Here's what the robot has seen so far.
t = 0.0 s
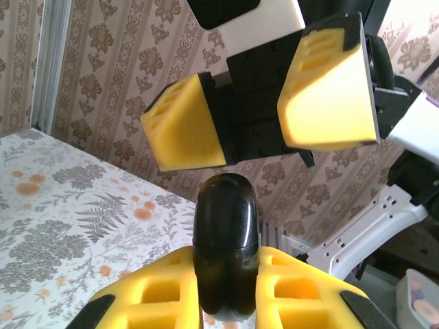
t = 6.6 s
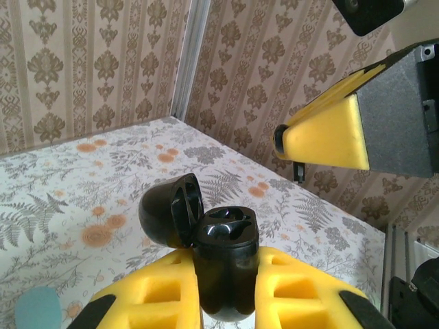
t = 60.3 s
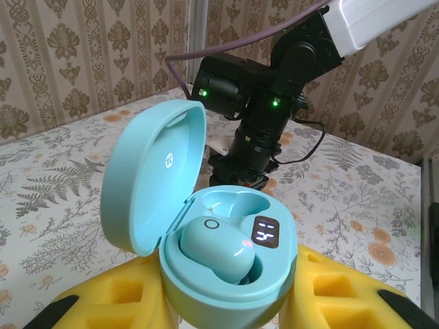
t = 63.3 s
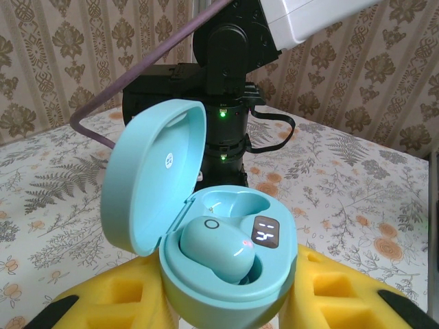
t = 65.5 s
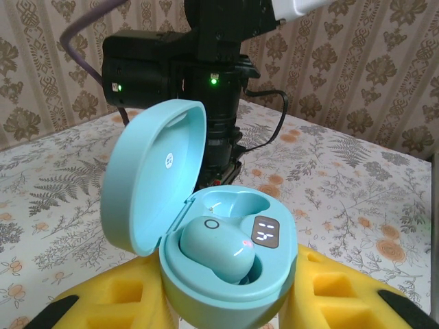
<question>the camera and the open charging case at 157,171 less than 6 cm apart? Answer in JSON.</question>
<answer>{"estimate": false}</answer>
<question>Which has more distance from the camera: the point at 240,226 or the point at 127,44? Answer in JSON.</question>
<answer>{"estimate": "point at 127,44"}</answer>
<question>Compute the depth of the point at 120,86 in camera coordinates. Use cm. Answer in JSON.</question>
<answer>{"estimate_cm": 23.7}</answer>
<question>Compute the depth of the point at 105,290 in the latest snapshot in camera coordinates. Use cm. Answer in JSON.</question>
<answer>{"estimate_cm": 6.3}</answer>
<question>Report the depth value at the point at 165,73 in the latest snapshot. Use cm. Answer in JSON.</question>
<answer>{"estimate_cm": 23.6}</answer>
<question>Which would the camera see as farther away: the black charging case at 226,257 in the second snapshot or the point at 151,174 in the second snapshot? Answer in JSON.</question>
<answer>{"estimate": "point at 151,174 in the second snapshot"}</answer>
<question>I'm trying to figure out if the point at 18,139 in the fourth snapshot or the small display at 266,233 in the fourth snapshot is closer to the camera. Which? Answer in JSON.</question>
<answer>{"estimate": "small display at 266,233 in the fourth snapshot"}</answer>
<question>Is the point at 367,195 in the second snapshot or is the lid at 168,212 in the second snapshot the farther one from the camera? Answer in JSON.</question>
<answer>{"estimate": "point at 367,195 in the second snapshot"}</answer>
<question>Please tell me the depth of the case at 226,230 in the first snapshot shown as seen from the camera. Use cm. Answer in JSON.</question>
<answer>{"estimate_cm": 7.4}</answer>
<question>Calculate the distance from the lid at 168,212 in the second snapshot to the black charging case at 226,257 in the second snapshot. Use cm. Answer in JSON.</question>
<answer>{"estimate_cm": 2.0}</answer>
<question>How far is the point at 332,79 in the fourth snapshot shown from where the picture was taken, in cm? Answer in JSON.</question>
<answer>{"estimate_cm": 71.4}</answer>
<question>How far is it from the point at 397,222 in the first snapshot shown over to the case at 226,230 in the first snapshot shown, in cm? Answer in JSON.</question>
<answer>{"estimate_cm": 43.3}</answer>
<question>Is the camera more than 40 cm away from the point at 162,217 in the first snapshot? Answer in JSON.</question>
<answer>{"estimate": true}</answer>
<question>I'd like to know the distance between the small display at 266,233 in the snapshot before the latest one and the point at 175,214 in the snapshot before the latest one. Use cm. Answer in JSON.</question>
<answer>{"estimate_cm": 3.3}</answer>
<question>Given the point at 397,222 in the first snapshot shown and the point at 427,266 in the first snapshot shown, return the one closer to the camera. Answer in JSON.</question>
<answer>{"estimate": "point at 397,222 in the first snapshot shown"}</answer>
